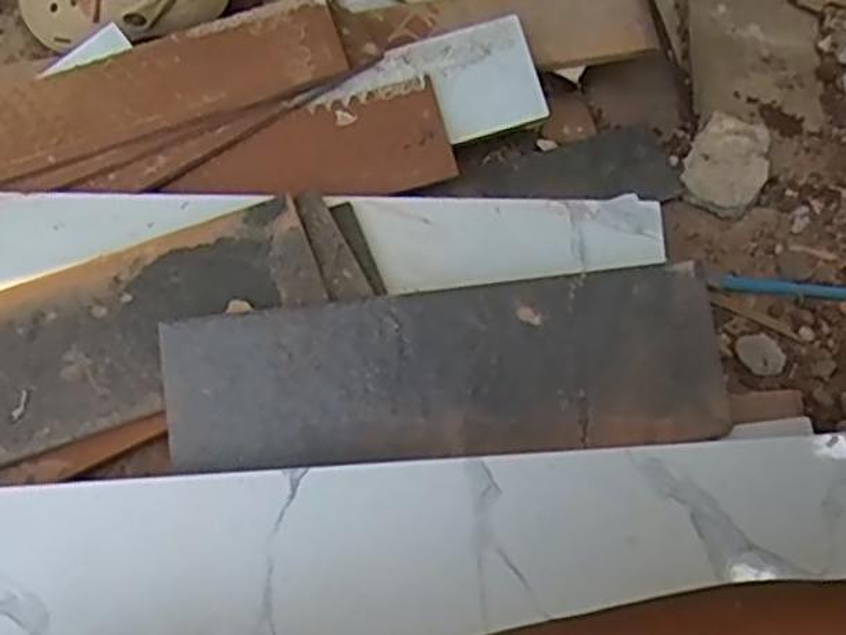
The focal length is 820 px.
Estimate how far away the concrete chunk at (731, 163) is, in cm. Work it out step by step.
Edge pixels: (762, 124), (717, 214)
Actual size: about 6.8 cm
Size in pixels = sqrt((762 - 717)^2 + (214 - 124)^2) = 101 px
Distance from the camera = focal length * actual size / size in pixels = 820 * 6.8 / 101 = 55.2 cm
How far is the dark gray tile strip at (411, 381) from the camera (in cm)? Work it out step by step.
Edge pixels: (163, 399), (717, 349)
Actual size: about 29.6 cm
Size in pixels = sqrt((717 - 163)^2 + (399 - 349)^2) = 556 px
Distance from the camera = focal length * actual size / size in pixels = 820 * 29.6 / 556 = 43.7 cm
